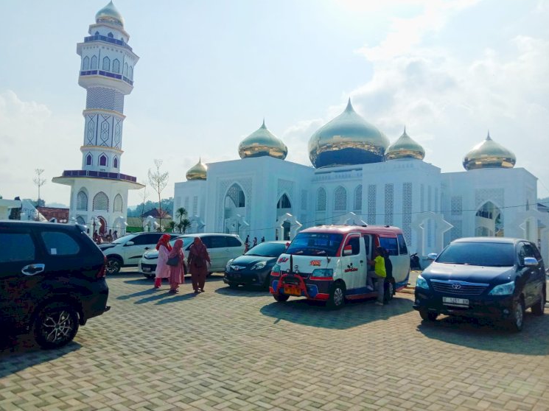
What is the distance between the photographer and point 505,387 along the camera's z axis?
4.13m

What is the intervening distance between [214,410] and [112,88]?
43.7 m

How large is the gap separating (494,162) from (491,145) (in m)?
1.29

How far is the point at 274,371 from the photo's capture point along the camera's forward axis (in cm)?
442

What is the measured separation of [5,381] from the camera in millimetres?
3922

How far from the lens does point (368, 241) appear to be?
973 centimetres

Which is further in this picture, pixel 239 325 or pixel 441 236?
pixel 441 236

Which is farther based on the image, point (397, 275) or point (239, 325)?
point (397, 275)

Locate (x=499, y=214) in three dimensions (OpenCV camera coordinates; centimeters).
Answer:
(1597, 66, 2964)

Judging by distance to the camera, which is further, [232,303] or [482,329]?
[232,303]

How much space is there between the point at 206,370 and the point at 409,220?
892 inches

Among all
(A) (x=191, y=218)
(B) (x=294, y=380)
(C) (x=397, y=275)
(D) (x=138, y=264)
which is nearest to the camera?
(B) (x=294, y=380)

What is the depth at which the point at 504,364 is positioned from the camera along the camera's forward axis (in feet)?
16.3

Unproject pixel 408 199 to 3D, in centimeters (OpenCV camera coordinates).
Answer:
(815, -33, 2541)

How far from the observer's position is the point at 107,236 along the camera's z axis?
28.8 meters

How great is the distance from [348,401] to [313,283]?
447 cm

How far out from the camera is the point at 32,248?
5.07 m

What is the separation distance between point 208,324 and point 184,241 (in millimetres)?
7076

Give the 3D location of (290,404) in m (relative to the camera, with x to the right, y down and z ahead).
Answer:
(0.14, 1.70, 3.57)

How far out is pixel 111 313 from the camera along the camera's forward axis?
7.33 metres

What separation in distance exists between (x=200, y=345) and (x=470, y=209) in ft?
86.5

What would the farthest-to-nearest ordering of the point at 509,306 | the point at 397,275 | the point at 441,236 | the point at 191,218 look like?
the point at 191,218, the point at 441,236, the point at 397,275, the point at 509,306

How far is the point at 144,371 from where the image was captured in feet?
14.2
